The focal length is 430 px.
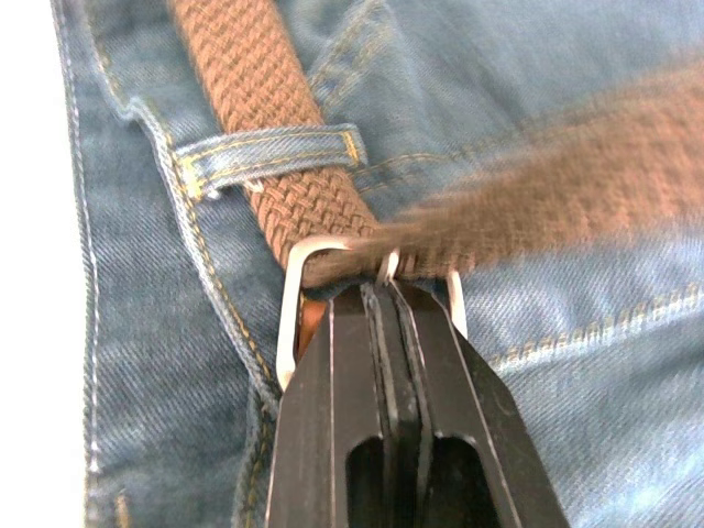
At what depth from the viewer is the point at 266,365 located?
9.1 centimetres

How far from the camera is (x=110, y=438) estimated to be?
0.09 m

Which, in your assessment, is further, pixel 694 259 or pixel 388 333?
pixel 694 259

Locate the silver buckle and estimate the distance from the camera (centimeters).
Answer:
(290,301), 9.0 centimeters

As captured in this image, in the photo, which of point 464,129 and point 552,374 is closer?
point 552,374

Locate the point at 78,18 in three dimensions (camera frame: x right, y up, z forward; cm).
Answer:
(-9.4, 8.4, 14.7)

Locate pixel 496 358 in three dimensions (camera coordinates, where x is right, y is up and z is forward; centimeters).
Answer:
(3.3, -2.2, 9.8)

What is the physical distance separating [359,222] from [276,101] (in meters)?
0.04

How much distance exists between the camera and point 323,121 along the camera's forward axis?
0.12 metres

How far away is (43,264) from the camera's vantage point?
109 mm

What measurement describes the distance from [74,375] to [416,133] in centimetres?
10.9

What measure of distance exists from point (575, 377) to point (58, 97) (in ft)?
0.57

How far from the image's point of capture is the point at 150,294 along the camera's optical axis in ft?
0.34

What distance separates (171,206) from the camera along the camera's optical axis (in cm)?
11.2

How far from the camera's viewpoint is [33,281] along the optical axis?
0.352ft

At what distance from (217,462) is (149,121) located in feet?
0.30

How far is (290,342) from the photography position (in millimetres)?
85

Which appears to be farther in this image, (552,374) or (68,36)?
(68,36)
